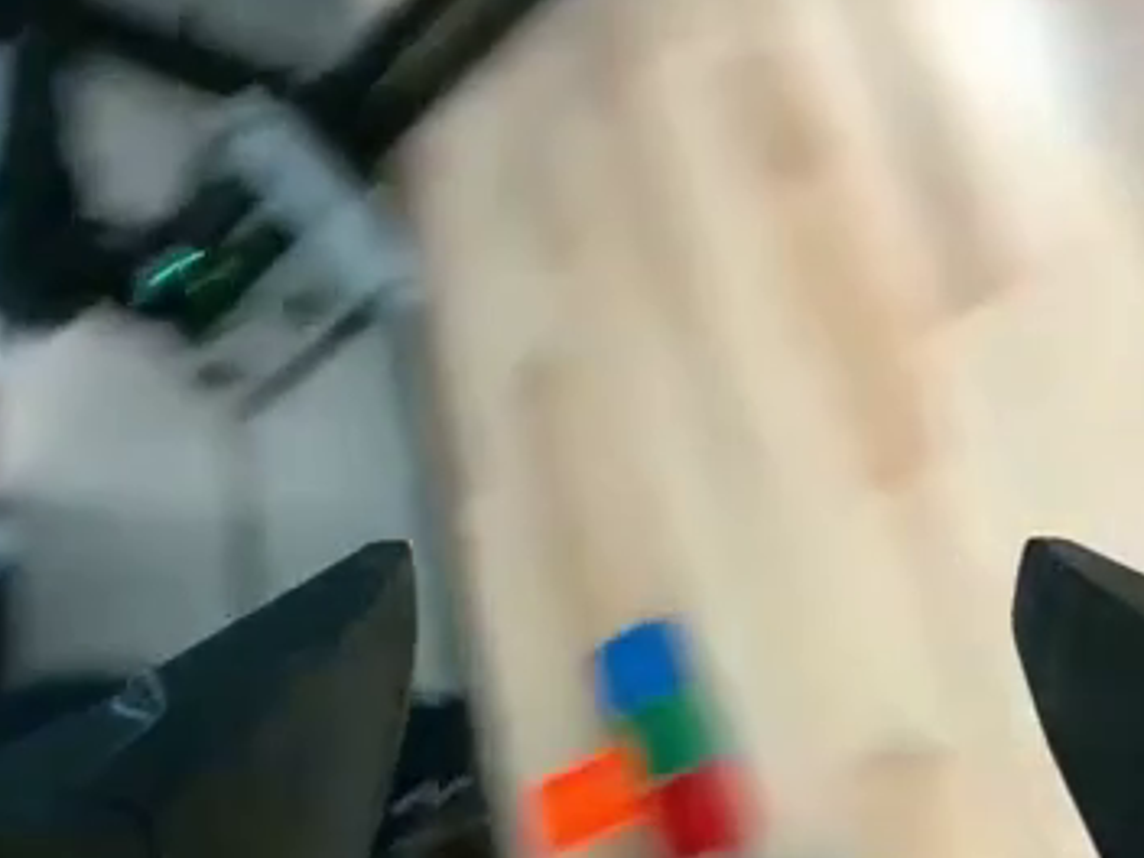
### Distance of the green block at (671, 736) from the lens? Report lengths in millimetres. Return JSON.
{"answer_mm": 425}

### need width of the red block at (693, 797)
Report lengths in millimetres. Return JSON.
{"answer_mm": 32}

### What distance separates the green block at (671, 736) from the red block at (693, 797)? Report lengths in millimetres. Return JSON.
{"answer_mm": 25}

